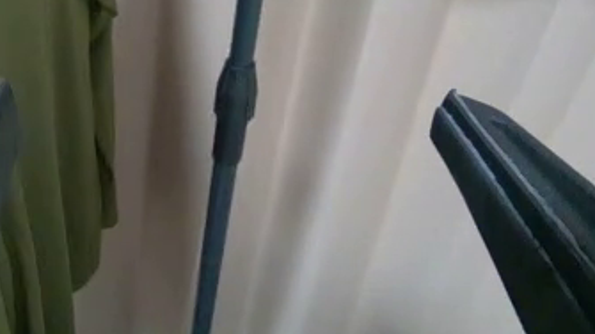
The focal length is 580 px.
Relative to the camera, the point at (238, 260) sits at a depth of 37.3 inches.
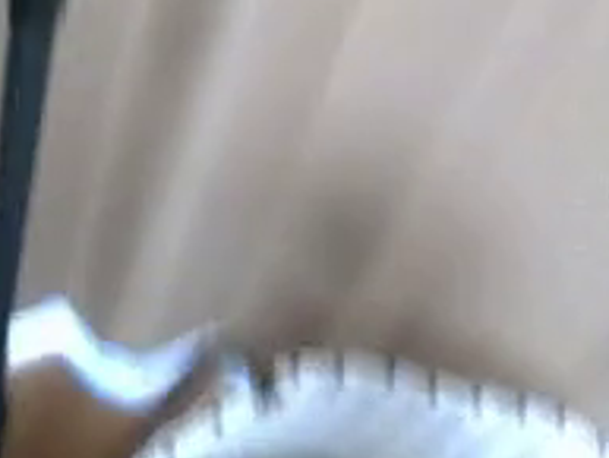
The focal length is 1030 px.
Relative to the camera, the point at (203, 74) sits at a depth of 33.2 inches.
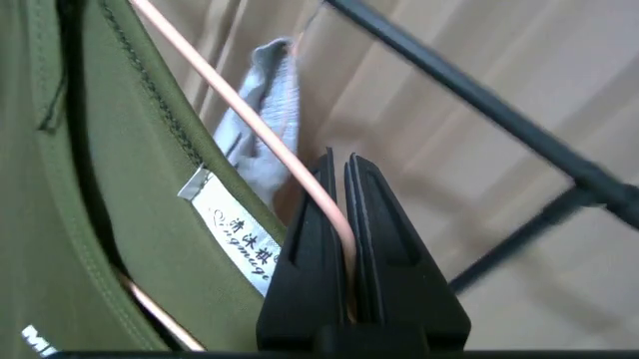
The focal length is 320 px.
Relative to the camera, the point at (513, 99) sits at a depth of 19.2 inches.
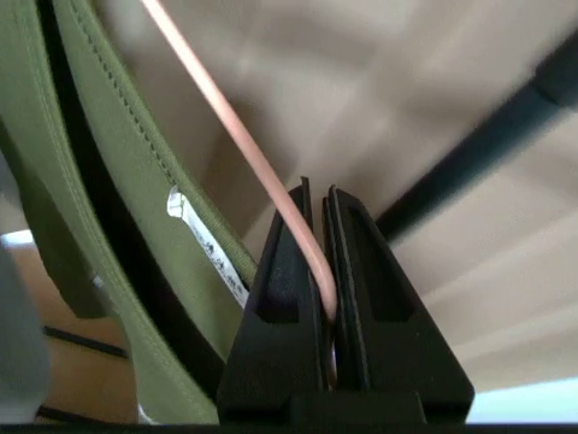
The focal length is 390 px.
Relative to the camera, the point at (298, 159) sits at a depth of 20.9 inches.
